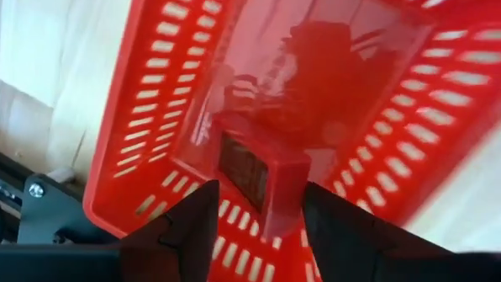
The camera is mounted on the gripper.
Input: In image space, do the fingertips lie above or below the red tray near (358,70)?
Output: below
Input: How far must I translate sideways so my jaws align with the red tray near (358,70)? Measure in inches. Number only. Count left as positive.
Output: -1.9
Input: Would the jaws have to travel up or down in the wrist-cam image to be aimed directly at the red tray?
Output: up
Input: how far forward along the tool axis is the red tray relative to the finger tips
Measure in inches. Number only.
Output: 1.4
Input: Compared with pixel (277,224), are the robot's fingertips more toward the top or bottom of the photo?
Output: top
